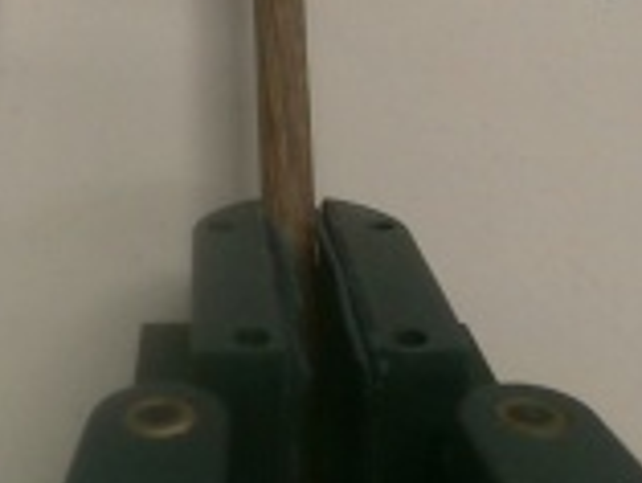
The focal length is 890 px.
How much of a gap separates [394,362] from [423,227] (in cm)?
6.4

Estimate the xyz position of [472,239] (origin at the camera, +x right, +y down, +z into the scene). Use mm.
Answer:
(23, 0, 140)

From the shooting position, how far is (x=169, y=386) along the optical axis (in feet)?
0.23

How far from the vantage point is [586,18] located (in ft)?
0.58

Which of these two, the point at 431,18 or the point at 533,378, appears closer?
the point at 533,378

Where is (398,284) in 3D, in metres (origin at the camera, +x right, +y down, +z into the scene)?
(0.007, 0.004, 0.084)

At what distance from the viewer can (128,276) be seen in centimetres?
11.0

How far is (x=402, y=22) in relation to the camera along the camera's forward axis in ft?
0.50

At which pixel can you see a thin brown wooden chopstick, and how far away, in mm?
(280, 38), 126 mm

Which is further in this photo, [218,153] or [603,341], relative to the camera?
[603,341]

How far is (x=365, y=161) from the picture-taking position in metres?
0.14

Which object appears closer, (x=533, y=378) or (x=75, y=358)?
(x=75, y=358)

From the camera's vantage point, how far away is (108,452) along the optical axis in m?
0.07

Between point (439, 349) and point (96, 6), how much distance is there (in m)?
0.08

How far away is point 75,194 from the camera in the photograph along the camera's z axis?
110 mm

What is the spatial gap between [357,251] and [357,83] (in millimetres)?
58

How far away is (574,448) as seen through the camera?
0.07 metres

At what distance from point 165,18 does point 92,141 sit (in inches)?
1.00
